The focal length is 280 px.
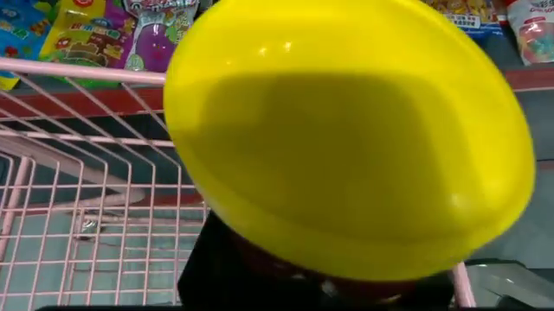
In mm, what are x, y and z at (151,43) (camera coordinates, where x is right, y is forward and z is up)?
(-185, 401, 171)

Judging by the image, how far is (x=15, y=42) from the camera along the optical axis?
40.1cm

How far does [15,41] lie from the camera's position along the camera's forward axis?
15.80 inches

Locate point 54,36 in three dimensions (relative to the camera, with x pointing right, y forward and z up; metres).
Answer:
(-0.332, 0.408, 0.186)

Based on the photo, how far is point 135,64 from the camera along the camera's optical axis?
0.397 meters

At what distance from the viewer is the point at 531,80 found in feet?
1.537

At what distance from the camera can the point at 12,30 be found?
407 millimetres

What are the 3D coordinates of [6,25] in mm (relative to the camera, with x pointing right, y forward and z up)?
(-401, 408, 201)

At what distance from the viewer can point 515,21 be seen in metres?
0.462

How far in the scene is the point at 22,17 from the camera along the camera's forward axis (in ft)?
1.371

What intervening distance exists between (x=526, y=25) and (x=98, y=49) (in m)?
0.668

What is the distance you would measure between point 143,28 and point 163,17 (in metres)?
0.033

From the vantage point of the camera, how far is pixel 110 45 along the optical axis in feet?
1.345

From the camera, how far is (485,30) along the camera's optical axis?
0.435 metres
